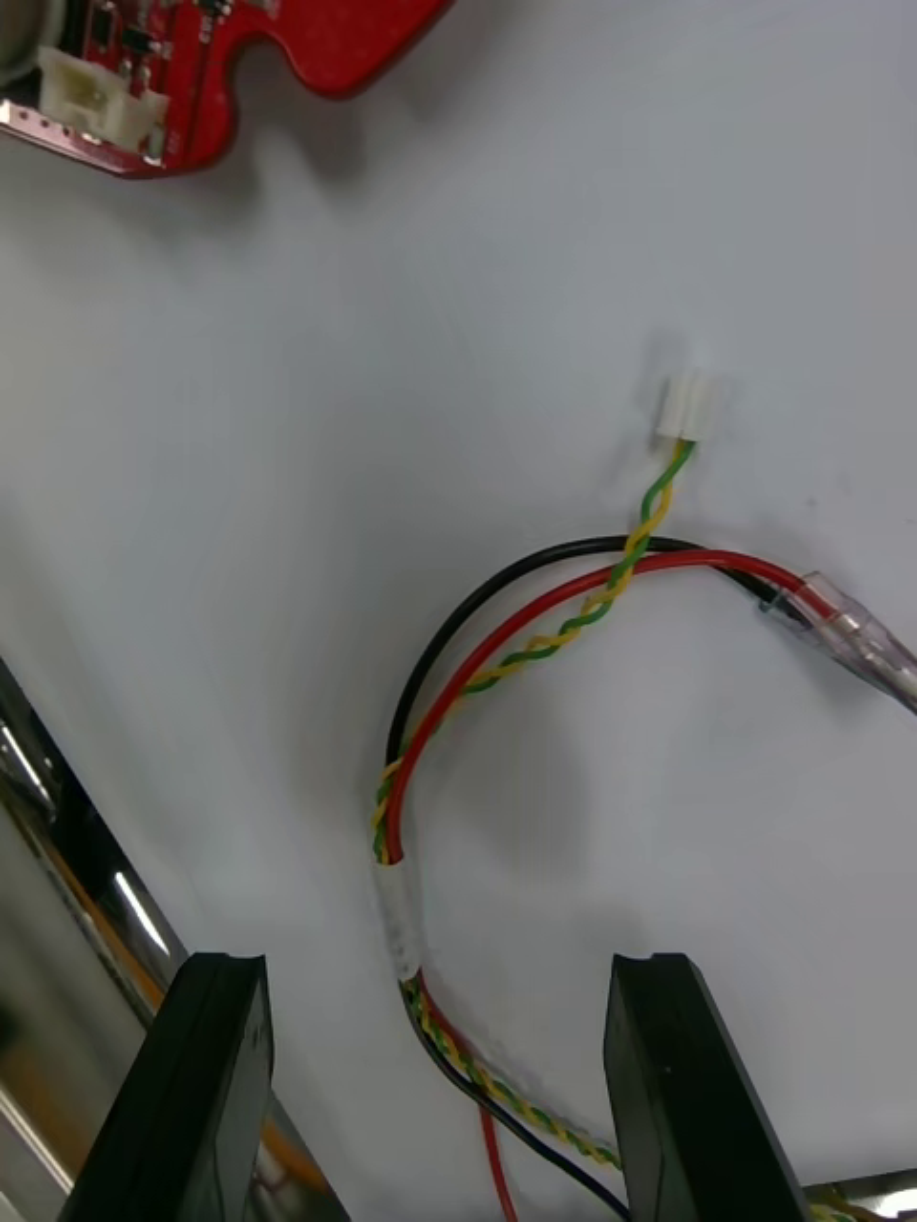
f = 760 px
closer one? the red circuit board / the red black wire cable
the red circuit board
